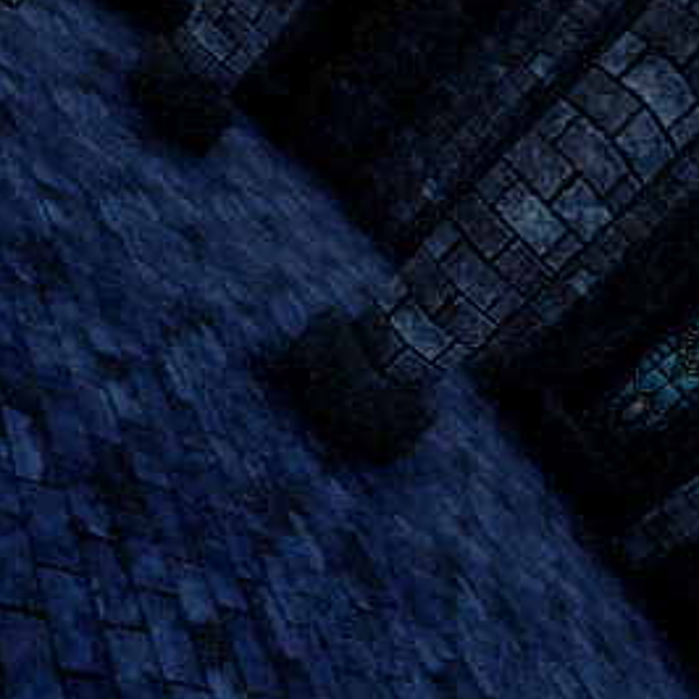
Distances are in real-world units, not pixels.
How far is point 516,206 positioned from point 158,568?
2896mm

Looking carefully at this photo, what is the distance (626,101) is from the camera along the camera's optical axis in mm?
4648

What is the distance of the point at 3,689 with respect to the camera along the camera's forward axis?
1944mm

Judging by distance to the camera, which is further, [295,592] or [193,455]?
[193,455]

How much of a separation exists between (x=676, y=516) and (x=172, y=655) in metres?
6.93

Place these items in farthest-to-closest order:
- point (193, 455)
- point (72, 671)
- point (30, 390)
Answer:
1. point (193, 455)
2. point (30, 390)
3. point (72, 671)

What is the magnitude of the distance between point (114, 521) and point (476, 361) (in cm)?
811

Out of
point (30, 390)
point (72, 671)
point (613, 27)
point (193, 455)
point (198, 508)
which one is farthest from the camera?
point (613, 27)

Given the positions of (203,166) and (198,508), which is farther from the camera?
(203,166)

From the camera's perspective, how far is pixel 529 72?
12.0 metres

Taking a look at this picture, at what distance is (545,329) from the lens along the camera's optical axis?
10220 mm

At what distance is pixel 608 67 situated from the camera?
4811 millimetres

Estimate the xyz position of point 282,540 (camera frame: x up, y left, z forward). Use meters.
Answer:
(-0.87, 0.31, 3.68)

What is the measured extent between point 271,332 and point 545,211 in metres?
2.00

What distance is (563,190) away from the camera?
471 centimetres

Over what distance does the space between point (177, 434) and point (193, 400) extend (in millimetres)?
412

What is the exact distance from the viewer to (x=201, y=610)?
2816 millimetres

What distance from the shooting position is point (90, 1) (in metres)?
9.86

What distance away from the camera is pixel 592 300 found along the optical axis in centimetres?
1023

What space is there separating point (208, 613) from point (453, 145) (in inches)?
406

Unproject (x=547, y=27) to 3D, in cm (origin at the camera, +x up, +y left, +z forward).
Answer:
(390, -247, 1219)

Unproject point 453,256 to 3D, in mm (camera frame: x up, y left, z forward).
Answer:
(457, -555, 4947)
